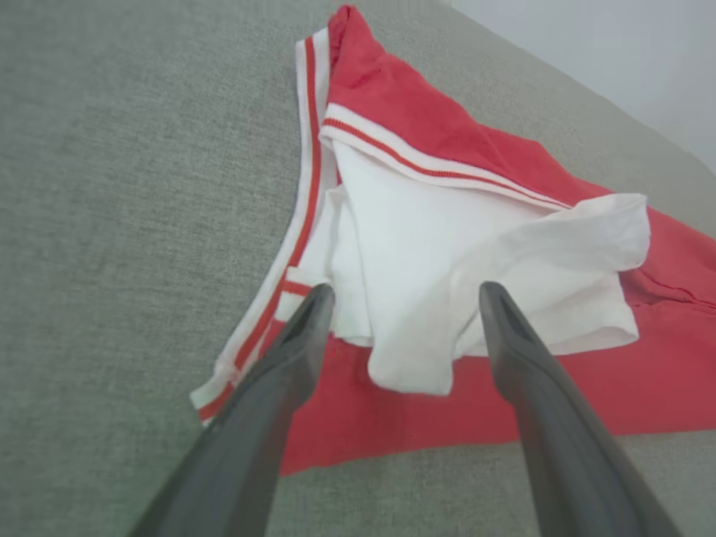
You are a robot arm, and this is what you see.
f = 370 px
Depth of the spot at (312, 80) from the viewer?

16.3 cm.

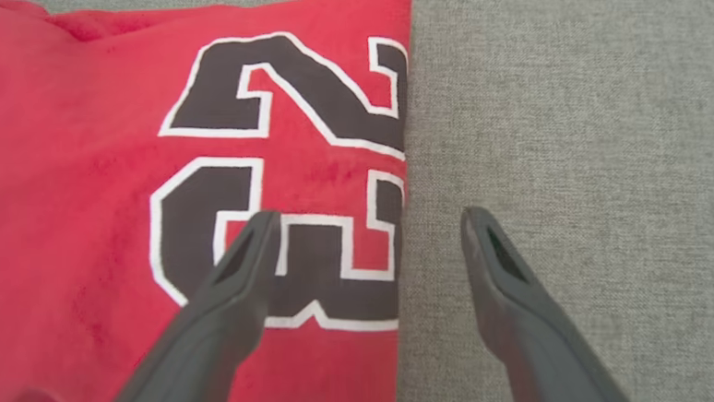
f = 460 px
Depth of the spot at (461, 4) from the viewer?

18.2 cm.

